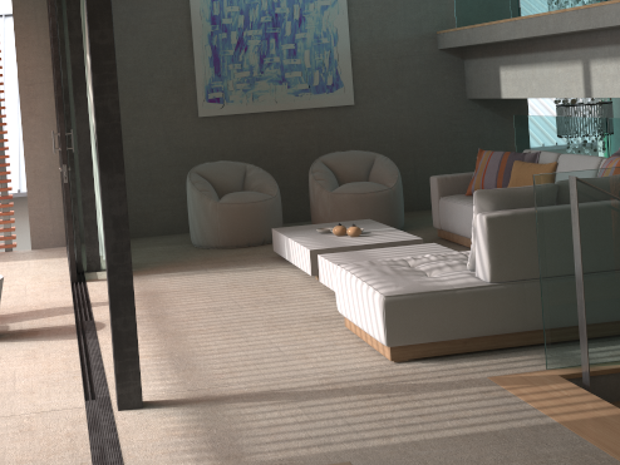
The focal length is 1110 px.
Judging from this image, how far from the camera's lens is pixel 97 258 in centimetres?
968

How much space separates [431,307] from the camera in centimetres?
598

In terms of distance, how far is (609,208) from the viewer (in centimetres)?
572

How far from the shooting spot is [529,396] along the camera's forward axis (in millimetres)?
5304

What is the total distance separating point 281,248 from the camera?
31.3ft

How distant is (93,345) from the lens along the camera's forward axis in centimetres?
686

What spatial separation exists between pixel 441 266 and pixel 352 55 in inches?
234

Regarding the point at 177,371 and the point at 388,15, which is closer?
the point at 177,371

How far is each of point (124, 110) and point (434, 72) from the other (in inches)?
136

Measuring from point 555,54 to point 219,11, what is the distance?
3592 millimetres

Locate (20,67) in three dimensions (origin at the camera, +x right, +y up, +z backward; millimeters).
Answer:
(-3008, 1712, -11270)

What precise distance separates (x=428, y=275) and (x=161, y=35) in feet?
19.9

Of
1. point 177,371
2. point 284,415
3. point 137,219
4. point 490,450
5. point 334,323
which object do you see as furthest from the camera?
point 137,219

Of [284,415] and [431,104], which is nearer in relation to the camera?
[284,415]

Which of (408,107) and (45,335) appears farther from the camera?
(408,107)

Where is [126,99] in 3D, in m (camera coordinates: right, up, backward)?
(-1.94, 1.40, -11.57)

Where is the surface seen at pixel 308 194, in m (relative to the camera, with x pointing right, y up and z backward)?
(-0.02, 0.41, -12.14)

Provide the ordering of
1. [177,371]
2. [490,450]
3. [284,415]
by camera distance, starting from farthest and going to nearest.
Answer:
[177,371] → [284,415] → [490,450]

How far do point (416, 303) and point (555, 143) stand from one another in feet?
20.0

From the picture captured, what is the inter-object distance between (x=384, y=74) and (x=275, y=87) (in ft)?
4.07

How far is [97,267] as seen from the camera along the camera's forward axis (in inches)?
381

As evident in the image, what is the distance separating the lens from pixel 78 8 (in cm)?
938

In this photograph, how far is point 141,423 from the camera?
5.24 m
